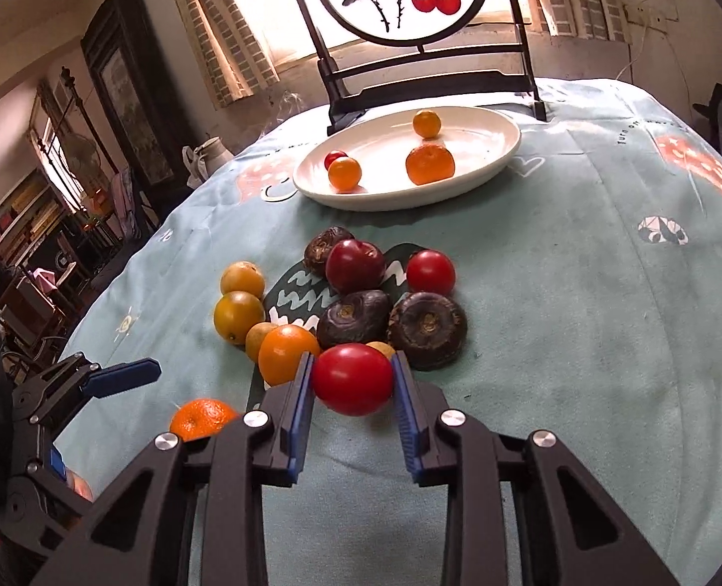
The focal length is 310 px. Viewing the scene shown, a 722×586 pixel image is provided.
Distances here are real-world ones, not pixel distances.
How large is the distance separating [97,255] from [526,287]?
4099 mm

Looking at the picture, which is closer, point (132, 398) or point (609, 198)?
point (609, 198)

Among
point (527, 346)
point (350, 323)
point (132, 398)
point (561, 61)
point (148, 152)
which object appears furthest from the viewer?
point (148, 152)

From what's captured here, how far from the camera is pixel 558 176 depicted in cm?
22.8

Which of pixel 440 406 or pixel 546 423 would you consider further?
pixel 546 423

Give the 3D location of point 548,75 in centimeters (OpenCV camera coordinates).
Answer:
(65.8, -74.5, 71.3)

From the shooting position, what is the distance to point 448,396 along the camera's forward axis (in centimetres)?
14.4

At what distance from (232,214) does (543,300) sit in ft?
1.194

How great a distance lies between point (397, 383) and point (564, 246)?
0.158 meters

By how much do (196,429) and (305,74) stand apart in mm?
1301

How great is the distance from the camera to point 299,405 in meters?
0.089

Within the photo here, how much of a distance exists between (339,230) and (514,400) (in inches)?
6.80

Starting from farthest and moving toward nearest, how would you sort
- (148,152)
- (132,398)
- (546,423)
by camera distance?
1. (148,152)
2. (132,398)
3. (546,423)

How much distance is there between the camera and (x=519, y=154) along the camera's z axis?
0.276 m

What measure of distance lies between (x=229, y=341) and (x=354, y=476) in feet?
0.418

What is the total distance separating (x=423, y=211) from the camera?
248 mm

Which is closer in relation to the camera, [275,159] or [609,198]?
[609,198]

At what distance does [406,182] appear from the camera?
28.5 cm

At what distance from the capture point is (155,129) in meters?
1.149

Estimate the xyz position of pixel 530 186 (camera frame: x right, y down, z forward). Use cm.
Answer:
(15.2, -9.4, 23.2)

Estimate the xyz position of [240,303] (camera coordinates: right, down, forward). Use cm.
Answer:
(-8.3, 0.8, 20.1)

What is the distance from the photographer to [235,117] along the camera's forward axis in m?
1.242

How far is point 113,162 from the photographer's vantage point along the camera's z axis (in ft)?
4.728
